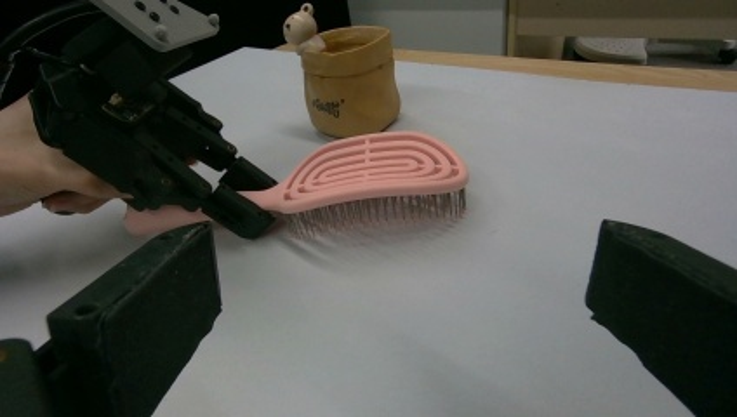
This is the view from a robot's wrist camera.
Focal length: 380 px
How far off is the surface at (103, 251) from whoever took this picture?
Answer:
270 millimetres
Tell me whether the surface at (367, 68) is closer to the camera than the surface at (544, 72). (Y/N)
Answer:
Y
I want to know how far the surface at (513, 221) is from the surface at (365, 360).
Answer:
115 millimetres
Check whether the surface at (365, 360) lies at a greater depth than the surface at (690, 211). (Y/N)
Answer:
N
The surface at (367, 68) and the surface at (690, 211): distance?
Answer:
223 millimetres
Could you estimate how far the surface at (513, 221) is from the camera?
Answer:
217 millimetres
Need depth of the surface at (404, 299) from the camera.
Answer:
189 millimetres
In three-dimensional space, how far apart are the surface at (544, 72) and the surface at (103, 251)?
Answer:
456 millimetres
